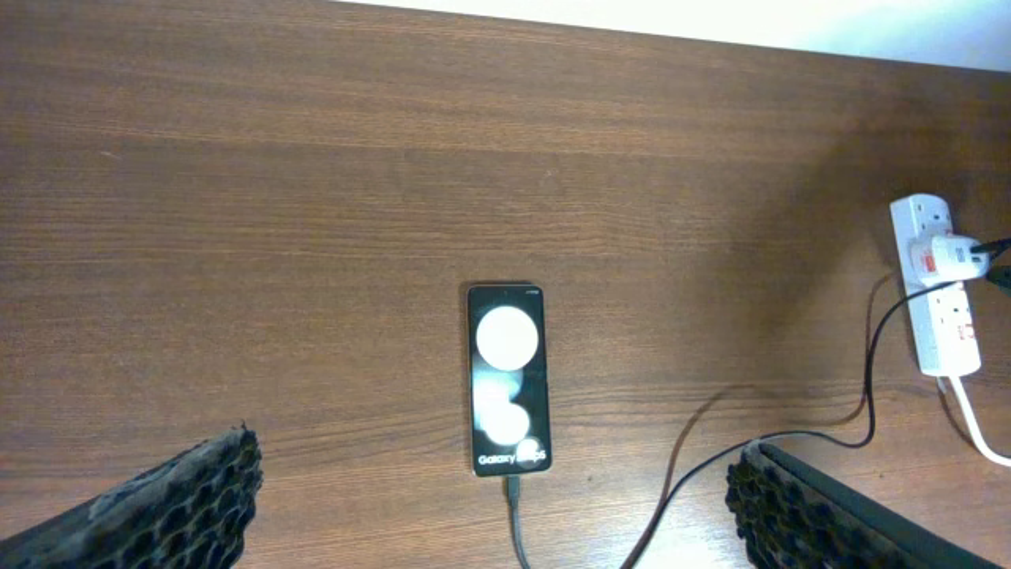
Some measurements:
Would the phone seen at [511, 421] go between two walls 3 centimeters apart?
no
